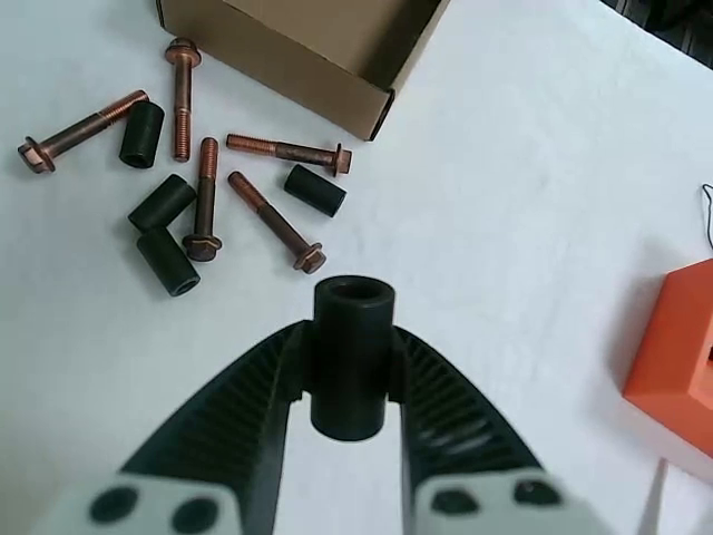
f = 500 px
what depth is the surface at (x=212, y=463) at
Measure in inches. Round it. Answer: 3 in
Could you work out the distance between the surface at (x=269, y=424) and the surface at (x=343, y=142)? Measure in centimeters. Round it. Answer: 25 cm
